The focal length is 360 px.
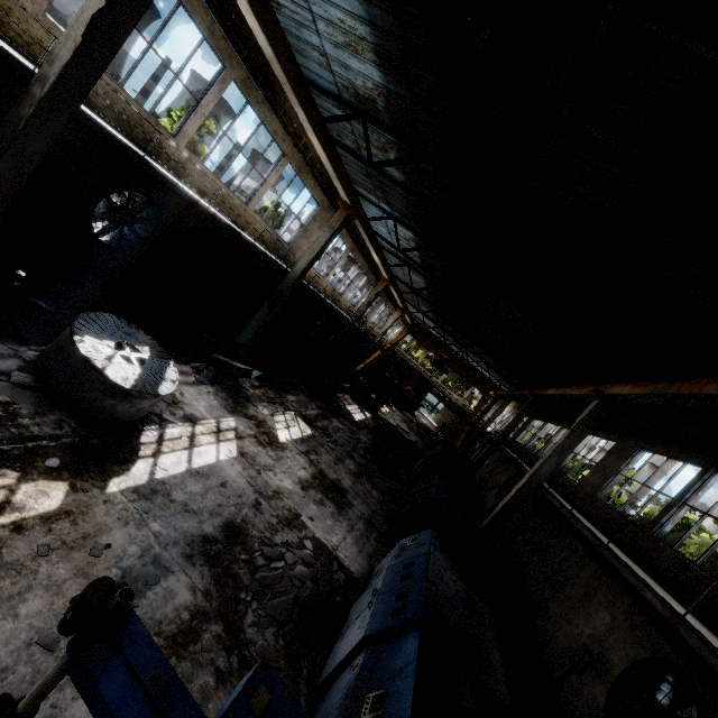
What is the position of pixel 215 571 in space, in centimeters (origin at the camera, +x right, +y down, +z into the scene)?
(-219, 325, 549)

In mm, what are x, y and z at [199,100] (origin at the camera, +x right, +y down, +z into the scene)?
(-4825, -7805, 10836)

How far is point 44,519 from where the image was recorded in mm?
4398

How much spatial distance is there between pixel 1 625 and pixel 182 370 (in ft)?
24.4

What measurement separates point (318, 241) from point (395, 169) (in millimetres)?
4221

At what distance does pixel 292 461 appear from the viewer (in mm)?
10328

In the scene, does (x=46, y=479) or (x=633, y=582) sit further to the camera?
(x=633, y=582)

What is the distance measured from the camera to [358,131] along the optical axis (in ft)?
42.8

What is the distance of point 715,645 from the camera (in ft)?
14.8

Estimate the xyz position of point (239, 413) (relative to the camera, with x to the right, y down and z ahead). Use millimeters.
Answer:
(-3513, 1600, 10555)

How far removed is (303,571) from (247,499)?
205cm

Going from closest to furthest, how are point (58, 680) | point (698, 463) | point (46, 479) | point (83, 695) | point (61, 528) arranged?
point (83, 695) < point (58, 680) < point (61, 528) < point (46, 479) < point (698, 463)

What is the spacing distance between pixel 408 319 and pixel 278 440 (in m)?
28.8

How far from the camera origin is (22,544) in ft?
13.2

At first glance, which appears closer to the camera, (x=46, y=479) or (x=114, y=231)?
(x=46, y=479)

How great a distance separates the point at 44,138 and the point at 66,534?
21.5 feet

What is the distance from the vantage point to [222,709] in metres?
2.60

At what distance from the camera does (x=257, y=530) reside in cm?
691

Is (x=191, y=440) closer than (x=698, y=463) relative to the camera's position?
Yes

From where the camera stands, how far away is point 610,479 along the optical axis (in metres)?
14.5

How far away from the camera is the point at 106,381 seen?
6039 millimetres

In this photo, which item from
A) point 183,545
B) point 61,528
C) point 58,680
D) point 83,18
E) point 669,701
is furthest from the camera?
point 669,701

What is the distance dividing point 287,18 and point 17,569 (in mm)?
13412
